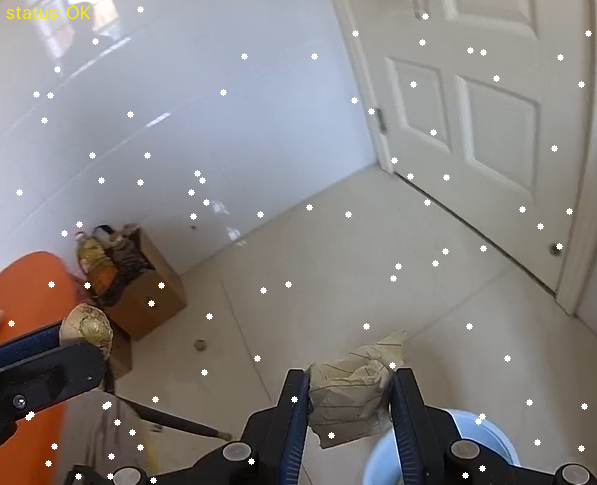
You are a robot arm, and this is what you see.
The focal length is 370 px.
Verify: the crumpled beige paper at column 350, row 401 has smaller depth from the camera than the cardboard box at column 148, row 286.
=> yes
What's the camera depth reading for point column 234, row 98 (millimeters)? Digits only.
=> 1214
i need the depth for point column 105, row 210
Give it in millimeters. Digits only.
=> 1227
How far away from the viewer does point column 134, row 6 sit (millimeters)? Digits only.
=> 910
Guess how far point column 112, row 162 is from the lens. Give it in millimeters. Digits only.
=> 1156
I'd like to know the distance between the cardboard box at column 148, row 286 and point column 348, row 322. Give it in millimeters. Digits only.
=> 691
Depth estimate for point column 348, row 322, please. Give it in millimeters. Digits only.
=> 1046
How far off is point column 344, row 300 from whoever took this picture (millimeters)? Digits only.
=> 1107
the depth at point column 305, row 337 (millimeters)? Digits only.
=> 1061
